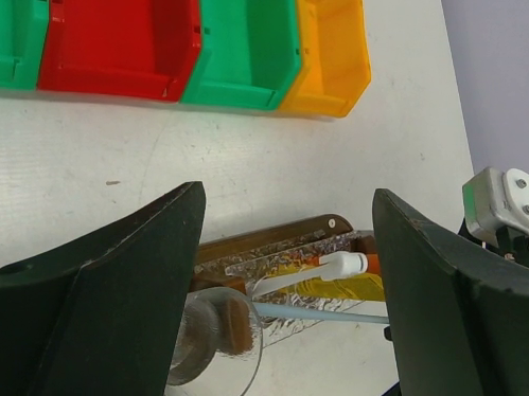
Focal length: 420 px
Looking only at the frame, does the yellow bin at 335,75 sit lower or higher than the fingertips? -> In the frame, the yellow bin at 335,75 appears higher than the fingertips.
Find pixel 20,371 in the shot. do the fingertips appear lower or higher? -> In the shot, the fingertips appear higher than pixel 20,371.
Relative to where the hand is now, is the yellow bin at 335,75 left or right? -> Right, I think.
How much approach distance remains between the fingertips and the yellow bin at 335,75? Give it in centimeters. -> 35.4 cm or so.
